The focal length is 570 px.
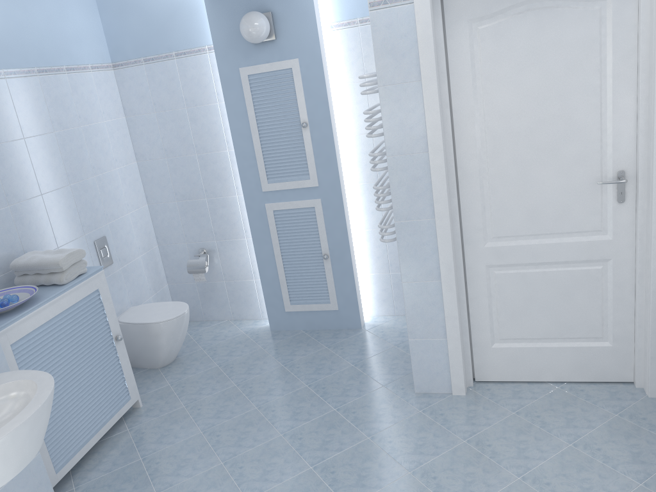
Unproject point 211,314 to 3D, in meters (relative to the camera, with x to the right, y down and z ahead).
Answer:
(-0.94, 0.55, 4.56)

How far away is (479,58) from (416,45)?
310 mm

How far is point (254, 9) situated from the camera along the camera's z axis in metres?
3.49

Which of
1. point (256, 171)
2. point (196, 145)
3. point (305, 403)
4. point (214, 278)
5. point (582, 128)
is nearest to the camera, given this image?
point (582, 128)

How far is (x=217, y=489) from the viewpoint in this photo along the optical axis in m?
2.67

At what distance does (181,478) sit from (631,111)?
2.72m

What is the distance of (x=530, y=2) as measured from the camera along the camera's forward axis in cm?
251

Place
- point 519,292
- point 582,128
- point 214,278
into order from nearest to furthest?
1. point 582,128
2. point 519,292
3. point 214,278

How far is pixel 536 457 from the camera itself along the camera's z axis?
2544mm

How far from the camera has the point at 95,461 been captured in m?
3.02

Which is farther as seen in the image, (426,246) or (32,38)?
(32,38)

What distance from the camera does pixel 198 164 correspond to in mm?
4153

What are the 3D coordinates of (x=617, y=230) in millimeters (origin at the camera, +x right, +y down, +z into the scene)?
(1391, -75, 2726)

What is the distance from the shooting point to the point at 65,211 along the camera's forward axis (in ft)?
11.6

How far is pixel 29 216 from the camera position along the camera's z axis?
326 centimetres

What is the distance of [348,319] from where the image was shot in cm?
404

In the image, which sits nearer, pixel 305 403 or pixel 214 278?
pixel 305 403

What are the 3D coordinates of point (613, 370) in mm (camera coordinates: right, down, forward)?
(1487, 649, 2960)

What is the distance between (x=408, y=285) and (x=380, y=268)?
3.59 feet

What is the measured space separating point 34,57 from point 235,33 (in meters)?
1.20

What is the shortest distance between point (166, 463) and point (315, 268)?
161cm

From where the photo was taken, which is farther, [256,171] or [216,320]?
[216,320]

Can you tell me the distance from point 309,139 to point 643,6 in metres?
1.96
